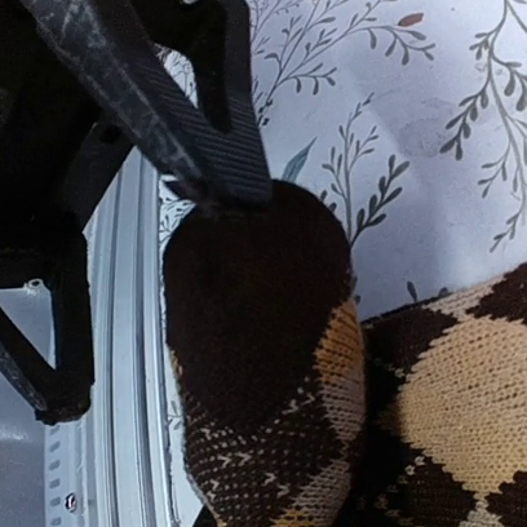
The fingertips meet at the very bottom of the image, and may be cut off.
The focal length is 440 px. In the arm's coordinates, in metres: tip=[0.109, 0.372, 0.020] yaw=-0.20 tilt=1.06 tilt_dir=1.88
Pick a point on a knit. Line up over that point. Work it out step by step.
Knit: at (516, 441)
Going straight down, the gripper lands at: (275, 518)
Gap right in the picture ≈ 0.056 m
Gap up in the picture ≈ 0.011 m
Picture right, in the arm's axes = (cos(yaw), sin(yaw)) = (cos(-0.20), sin(-0.20)) = (0.980, -0.199)
Picture up, in the arm's axes = (-sin(yaw), cos(yaw)) = (0.199, 0.980)
Move = gap right × picture right + gap up × picture up = 0.056 × (0.980, -0.199) + 0.011 × (0.199, 0.980) = (0.057, 0.000) m
Goal = tip + move = (0.109, 0.372) + (0.057, 0.000) = (0.166, 0.372) m
Length of the move = √(0.057² + 0.000²) = 0.057 m
Already lined up (within 0.02 m)? 0.057 ≥ 0.02, so no
